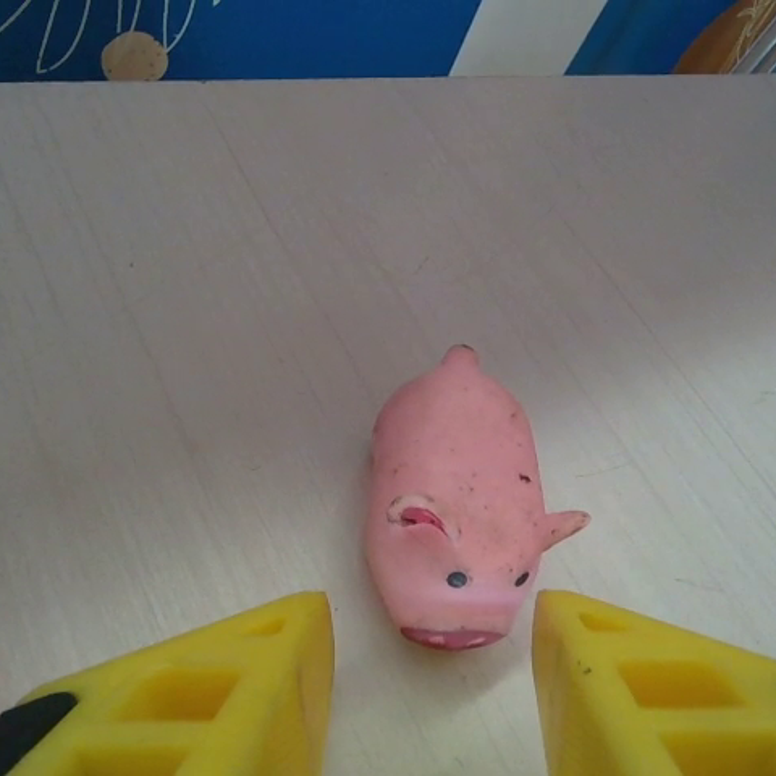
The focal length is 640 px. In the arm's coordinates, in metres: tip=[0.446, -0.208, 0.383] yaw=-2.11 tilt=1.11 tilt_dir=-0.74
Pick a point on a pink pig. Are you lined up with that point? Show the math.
Pink pig: at (459, 532)
Spot straight below the gripper: (417, 635)
Offset right in the picture ≈ 0.002 m
Offset up in the picture ≈ 0.012 m
Picture right, in the arm's axes = (cos(yaw), sin(yaw)) = (cos(-2.11), sin(-2.11)) = (-0.513, -0.858)
Picture up, in the arm's axes = (-sin(yaw), cos(yaw)) = (0.858, -0.513)
Move = offset right × picture right + offset up × picture up = 0.002 × (-0.513, -0.858) + 0.012 × (0.858, -0.513) = (0.009, -0.008) m
Target = tip + move = (0.446, -0.208) + (0.009, -0.008) = (0.455, -0.216) m
Length of the move = √(0.009² + (-0.008)²) = 0.012 m
Lined up (within 0.02 m)? 0.012 < 0.02, so yes
